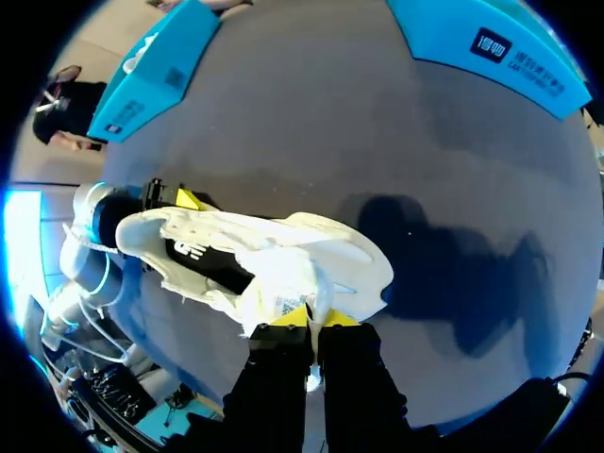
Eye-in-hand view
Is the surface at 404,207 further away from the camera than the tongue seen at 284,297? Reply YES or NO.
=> YES.
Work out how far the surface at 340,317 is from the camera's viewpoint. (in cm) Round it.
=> Around 10 centimetres.
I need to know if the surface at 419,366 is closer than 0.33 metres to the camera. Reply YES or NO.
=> YES.
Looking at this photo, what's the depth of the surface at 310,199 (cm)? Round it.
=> Around 21 centimetres.
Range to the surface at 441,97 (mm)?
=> Around 167 millimetres.
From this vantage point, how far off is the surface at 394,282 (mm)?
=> Around 192 millimetres.
